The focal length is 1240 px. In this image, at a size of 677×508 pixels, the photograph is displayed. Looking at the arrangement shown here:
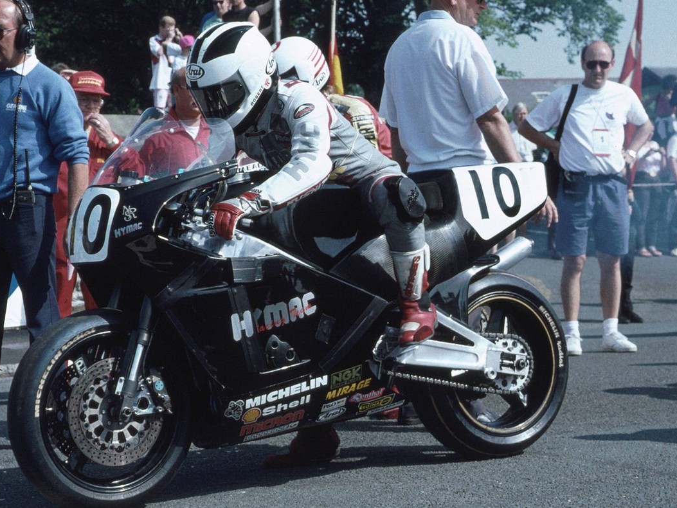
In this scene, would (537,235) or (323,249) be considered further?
(537,235)

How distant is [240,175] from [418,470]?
1472 millimetres

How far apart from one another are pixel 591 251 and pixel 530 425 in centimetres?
1328

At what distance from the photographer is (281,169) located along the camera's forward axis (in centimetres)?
462

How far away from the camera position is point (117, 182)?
4.63 meters

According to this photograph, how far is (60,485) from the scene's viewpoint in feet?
13.8

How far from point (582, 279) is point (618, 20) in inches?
1566

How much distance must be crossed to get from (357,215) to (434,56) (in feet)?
4.53

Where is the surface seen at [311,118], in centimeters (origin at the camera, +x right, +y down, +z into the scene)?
(-10, -51, 471)

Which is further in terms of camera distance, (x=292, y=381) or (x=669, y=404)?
(x=669, y=404)

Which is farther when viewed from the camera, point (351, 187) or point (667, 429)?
point (667, 429)

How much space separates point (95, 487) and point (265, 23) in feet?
49.3

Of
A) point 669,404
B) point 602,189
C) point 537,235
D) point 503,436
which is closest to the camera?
point 503,436

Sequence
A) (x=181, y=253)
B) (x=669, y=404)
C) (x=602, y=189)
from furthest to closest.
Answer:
(x=602, y=189) > (x=669, y=404) > (x=181, y=253)

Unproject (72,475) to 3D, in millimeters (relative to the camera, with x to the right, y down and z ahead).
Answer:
(-922, 767, 4299)

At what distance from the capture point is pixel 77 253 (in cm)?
450

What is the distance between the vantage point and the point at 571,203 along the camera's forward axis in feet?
30.2

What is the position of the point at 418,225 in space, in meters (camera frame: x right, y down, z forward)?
(0.32, -0.11, 4.96)

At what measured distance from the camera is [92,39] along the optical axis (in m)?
39.9

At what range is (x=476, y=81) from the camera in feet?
19.6

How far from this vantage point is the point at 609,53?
9.47 m

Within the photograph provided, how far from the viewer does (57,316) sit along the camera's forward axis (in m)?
5.87

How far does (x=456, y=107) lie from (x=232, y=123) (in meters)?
1.66
